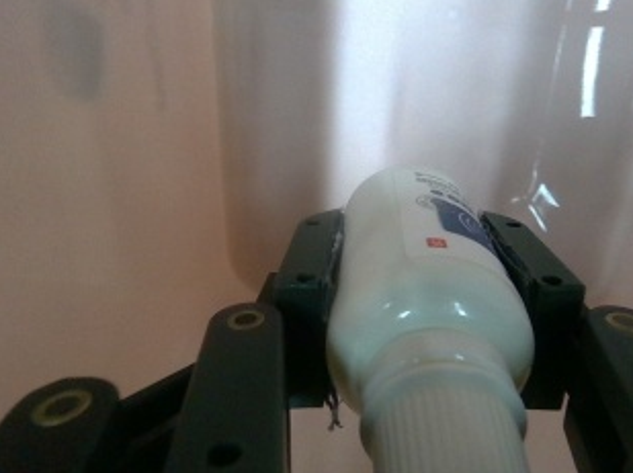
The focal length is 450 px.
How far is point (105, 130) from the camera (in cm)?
14.7
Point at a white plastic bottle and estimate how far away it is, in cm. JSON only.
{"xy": [429, 326], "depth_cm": 6.6}
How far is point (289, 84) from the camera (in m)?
0.14
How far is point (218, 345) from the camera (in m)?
0.07
